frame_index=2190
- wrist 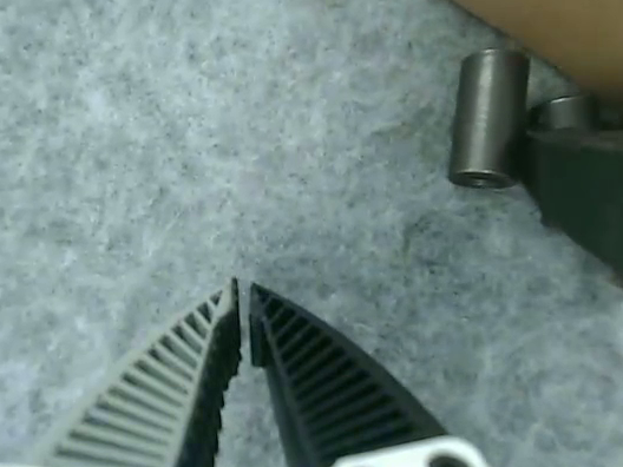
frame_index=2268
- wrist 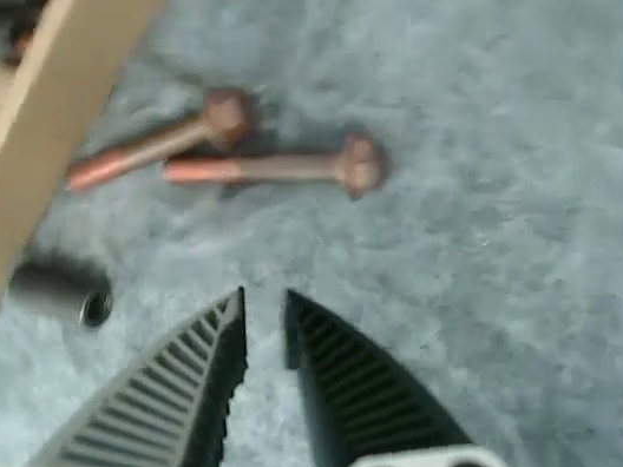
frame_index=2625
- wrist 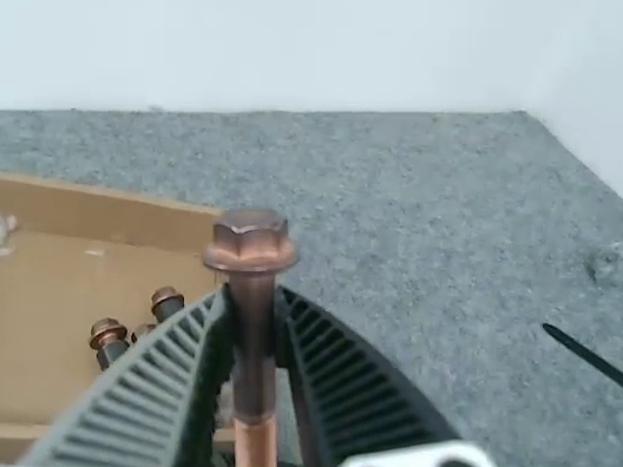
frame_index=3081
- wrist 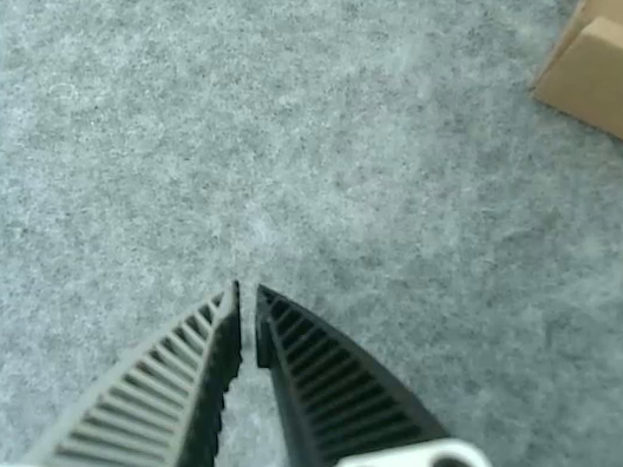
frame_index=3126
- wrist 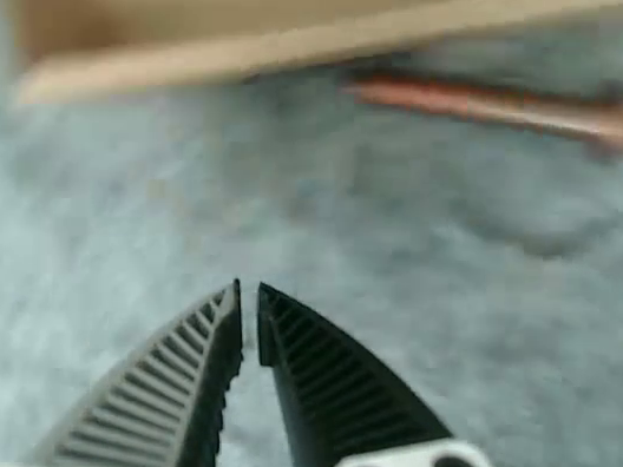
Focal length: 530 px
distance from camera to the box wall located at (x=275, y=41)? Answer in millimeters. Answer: 106
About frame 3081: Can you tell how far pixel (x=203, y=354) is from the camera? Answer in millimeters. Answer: 100
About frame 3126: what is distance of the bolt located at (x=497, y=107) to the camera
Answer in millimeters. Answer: 141
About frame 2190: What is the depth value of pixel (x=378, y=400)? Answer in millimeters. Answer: 91
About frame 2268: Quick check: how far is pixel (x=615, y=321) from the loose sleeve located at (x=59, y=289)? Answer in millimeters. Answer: 184
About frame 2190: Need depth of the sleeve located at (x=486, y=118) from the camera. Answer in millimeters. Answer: 143
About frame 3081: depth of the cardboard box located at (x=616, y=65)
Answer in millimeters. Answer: 143
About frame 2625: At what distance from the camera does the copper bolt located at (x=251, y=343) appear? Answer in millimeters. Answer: 117
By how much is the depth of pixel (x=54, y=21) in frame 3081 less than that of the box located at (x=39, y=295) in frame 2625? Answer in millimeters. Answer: 110
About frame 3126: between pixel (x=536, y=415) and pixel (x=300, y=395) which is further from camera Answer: pixel (x=536, y=415)
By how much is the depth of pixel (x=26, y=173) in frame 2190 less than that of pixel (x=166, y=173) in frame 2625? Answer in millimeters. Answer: 281
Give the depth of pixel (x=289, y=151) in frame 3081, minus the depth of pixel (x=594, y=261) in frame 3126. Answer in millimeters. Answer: 27
